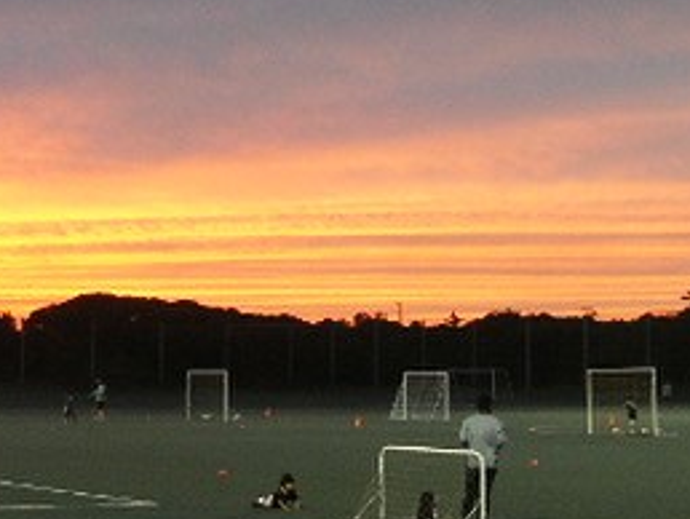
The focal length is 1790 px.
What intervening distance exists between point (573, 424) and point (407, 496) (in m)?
34.4

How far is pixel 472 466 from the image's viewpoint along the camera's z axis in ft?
70.6

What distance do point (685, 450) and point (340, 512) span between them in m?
19.1

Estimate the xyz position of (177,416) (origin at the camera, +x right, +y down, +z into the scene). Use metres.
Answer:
(-6.41, 5.97, 69.06)

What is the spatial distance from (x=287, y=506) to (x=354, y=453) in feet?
50.5

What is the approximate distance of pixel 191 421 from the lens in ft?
206

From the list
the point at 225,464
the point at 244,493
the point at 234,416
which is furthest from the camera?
the point at 234,416

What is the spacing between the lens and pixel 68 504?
82.4 feet

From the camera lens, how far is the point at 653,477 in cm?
3168

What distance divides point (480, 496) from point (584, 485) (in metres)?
8.93

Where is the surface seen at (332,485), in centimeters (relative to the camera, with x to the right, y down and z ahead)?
(-20, 361, 2905)

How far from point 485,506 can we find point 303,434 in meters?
30.1

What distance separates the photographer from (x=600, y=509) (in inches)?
974

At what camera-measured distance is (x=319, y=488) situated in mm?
28449

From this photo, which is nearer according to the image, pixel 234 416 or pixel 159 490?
pixel 159 490

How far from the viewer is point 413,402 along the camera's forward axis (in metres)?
76.1

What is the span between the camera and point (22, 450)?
4044 cm

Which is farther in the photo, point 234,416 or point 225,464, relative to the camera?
point 234,416

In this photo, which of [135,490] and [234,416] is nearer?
[135,490]

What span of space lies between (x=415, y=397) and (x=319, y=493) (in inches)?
1981

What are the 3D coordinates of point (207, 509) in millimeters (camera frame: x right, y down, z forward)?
(-1849, 3338, 24257)

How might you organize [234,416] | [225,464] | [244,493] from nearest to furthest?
[244,493] < [225,464] < [234,416]

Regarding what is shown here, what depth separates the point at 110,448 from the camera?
1644 inches
